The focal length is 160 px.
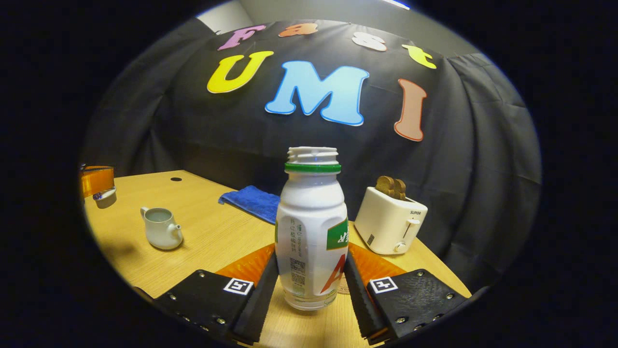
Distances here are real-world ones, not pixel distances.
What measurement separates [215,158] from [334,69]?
63.9 centimetres

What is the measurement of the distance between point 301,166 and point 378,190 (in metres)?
0.385

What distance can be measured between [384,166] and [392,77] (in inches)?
17.10

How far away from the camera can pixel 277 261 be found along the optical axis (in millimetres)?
102

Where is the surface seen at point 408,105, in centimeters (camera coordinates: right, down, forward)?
(38.4, -31.9, 44.6)

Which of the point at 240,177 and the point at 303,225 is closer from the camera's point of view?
the point at 303,225

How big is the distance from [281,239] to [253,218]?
0.362 metres

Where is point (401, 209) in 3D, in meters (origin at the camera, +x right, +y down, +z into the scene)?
(0.199, 0.079, 0.286)

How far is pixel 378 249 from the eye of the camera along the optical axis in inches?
12.22

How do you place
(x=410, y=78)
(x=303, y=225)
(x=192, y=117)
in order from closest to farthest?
(x=303, y=225)
(x=410, y=78)
(x=192, y=117)

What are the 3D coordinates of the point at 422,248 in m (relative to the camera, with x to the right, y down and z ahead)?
(0.372, 0.265, 0.355)

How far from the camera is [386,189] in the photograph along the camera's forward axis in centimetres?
37.4

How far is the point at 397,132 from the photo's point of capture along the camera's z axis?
1.542 ft

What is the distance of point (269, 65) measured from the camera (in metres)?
0.472

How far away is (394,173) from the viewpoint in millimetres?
496

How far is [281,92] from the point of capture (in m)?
0.482

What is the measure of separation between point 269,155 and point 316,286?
499 millimetres

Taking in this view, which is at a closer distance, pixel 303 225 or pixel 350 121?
pixel 303 225

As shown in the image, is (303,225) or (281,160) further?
(281,160)

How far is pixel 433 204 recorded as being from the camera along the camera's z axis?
1.523ft

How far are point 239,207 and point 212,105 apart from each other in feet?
1.742

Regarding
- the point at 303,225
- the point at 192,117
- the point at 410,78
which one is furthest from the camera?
the point at 192,117

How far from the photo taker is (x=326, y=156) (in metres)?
0.090
